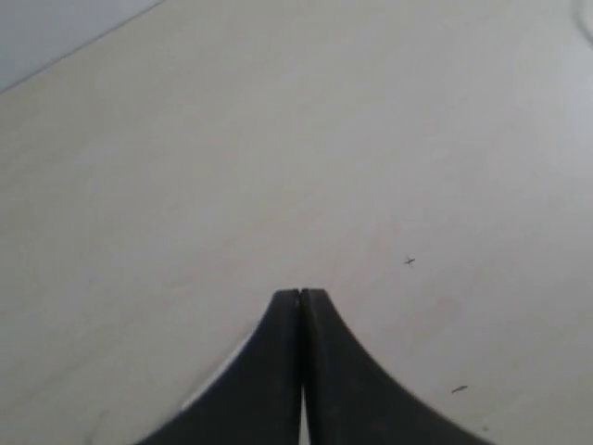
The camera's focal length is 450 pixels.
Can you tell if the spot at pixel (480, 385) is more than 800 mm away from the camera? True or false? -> False
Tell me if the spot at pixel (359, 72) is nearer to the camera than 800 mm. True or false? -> True
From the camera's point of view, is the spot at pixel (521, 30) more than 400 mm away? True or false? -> True
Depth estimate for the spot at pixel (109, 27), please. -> 500 mm
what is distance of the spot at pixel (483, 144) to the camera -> 441 mm
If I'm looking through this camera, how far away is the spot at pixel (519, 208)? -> 418 mm
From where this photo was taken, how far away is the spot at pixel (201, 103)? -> 464 mm
